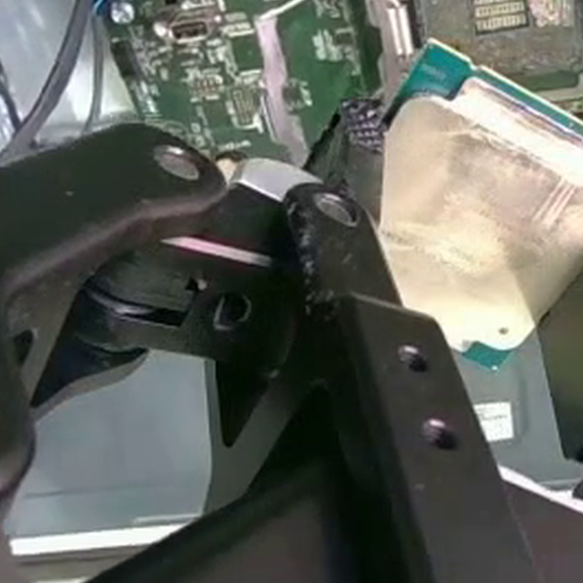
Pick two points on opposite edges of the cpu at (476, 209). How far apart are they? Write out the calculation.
Actual span ≈ 4.0 cm
Opposite edges: (384, 156), (580, 270)
Span in pixels = √((580 - 384)² + (270 - 156)²) = 227 px
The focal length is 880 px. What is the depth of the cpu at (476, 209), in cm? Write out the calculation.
Depth = focal length × actual span / span in pixels = 880 × 4.0 / 227 = 15.5 cm
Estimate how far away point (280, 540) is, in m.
0.07
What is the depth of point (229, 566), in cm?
6.4
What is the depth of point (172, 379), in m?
0.32
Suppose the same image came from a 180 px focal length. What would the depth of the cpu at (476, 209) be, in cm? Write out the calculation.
Depth = focal length × actual span / span in pixels = 180 × 4.0 / 227 = 3.2 cm
